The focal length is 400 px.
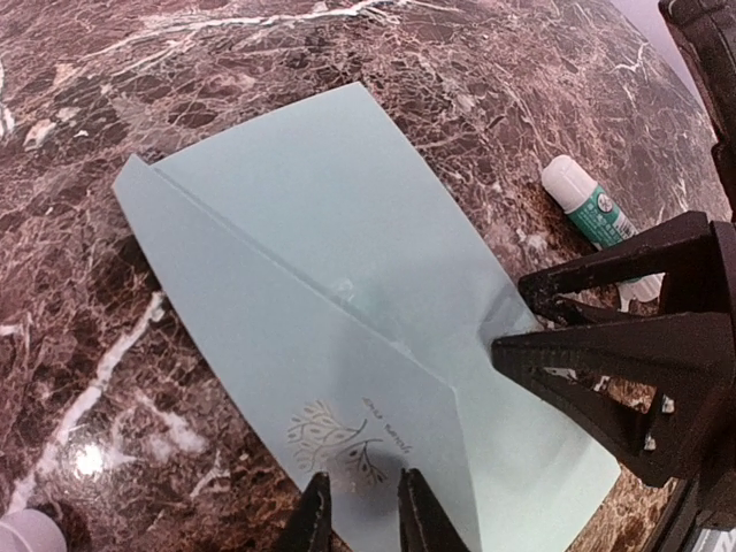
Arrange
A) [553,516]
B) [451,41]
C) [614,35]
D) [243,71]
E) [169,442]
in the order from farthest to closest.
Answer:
1. [614,35]
2. [451,41]
3. [243,71]
4. [553,516]
5. [169,442]

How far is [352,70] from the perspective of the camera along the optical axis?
0.171 meters

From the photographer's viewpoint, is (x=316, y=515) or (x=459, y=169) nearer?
(x=316, y=515)

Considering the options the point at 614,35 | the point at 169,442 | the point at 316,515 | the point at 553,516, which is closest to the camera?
the point at 316,515

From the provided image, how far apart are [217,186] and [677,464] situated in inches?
7.00

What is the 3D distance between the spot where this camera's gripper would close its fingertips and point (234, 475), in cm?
4.4

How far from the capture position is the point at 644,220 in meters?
0.204

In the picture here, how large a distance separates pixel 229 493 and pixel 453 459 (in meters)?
0.074

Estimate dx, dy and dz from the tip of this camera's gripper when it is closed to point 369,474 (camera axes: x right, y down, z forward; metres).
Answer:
(0.001, 0.008, 0.022)

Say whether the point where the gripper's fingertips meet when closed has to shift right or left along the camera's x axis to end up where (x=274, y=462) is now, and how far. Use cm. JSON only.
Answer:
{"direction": "left", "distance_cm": 2.9}

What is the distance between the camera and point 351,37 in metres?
0.180

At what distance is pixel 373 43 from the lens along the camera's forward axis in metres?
0.182

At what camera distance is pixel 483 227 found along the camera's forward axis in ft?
0.531

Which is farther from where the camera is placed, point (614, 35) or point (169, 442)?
point (614, 35)

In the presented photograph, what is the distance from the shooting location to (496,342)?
0.128m

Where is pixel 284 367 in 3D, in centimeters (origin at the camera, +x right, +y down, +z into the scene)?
(-2.2, 2.8, 11.8)

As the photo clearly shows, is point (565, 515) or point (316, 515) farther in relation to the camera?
point (565, 515)

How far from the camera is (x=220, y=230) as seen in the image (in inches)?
4.96

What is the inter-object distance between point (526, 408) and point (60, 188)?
0.645 ft

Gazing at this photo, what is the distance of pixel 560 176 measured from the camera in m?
0.165

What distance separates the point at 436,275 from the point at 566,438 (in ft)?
0.291

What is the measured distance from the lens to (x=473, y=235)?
14.7 cm

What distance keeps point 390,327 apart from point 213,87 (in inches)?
4.83

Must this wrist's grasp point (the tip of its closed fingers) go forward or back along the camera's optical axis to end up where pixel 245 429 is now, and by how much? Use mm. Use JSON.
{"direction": "forward", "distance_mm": 20}

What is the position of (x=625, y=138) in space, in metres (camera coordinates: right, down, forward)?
(0.193, -0.100, 0.229)

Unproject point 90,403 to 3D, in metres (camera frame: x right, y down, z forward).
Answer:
(-0.085, 0.040, 0.101)

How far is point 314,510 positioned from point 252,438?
0.046 meters
